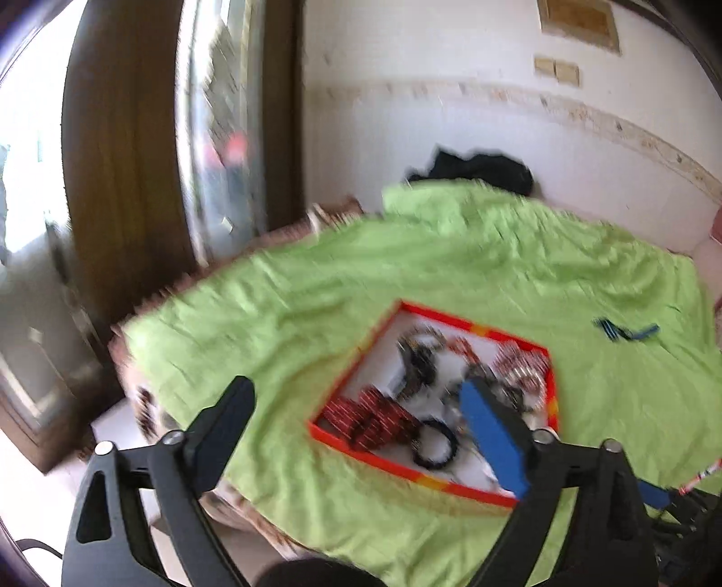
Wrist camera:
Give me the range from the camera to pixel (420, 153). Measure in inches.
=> 37.8
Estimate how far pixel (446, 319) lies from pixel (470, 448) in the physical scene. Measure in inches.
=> 8.8
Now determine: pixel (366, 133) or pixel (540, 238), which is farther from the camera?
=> pixel (366, 133)
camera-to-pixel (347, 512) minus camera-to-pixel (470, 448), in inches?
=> -2.2
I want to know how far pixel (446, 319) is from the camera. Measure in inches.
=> 17.0
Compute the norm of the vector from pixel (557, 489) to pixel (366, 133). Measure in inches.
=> 49.0
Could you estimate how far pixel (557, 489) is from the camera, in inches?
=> 1.6
